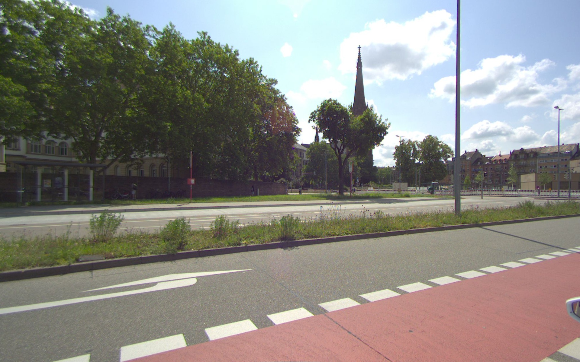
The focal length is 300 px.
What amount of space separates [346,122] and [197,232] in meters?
29.4

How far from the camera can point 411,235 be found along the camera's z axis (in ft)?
27.2

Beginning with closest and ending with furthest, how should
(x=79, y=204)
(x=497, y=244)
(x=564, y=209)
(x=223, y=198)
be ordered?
(x=497, y=244) → (x=564, y=209) → (x=79, y=204) → (x=223, y=198)

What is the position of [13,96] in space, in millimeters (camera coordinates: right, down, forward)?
(-17258, -5168, 18401)

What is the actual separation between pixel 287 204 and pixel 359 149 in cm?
1546

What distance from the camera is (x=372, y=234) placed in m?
8.22

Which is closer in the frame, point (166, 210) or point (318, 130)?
point (166, 210)

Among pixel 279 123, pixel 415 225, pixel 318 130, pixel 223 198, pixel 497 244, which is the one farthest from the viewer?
pixel 279 123

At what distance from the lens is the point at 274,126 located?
46.0 metres

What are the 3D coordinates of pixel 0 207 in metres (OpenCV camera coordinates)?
(-15.47, 1.23, 15.78)

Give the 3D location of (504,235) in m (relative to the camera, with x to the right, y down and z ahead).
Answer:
(6.08, 1.43, 8.51)

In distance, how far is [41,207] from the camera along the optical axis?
1595cm

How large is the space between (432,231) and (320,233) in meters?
3.79

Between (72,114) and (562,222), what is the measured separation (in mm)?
33732

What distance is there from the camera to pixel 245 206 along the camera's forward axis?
19699mm

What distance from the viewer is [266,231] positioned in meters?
7.71

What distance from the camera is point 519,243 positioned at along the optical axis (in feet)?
24.3

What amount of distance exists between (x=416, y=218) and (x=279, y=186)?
4768 cm

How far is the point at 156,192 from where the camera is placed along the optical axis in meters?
32.4

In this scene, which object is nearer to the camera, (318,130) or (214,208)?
(214,208)

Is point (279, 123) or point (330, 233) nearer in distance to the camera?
point (330, 233)

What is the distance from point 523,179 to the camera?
6773 centimetres

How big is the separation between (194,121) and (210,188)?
9961 millimetres
